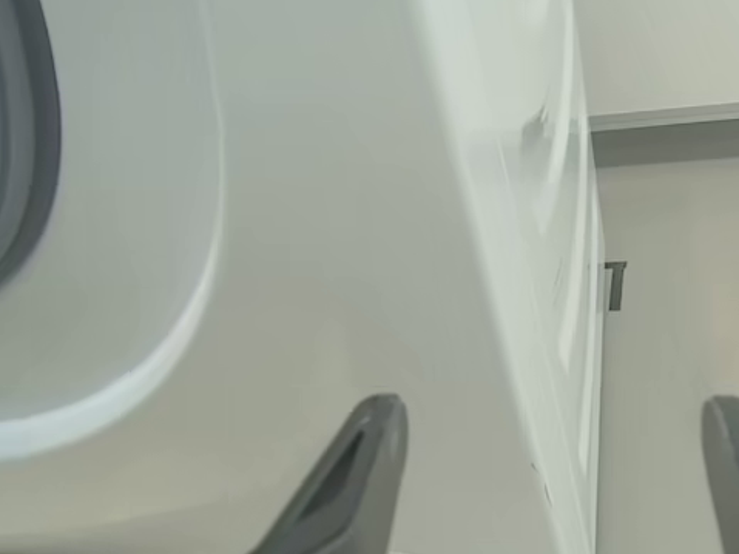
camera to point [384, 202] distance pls 0.247 meters
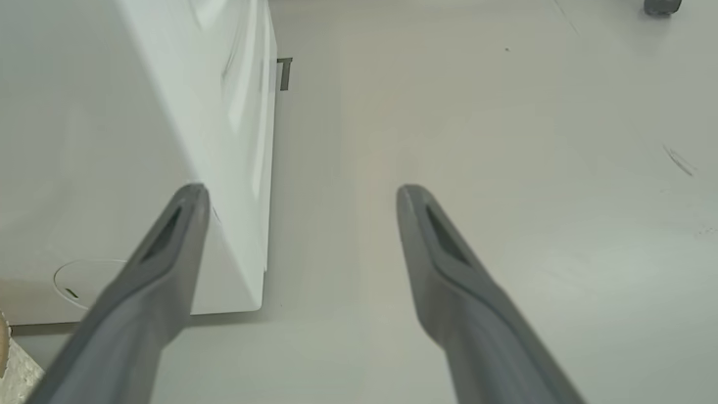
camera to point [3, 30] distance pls 0.178 meters
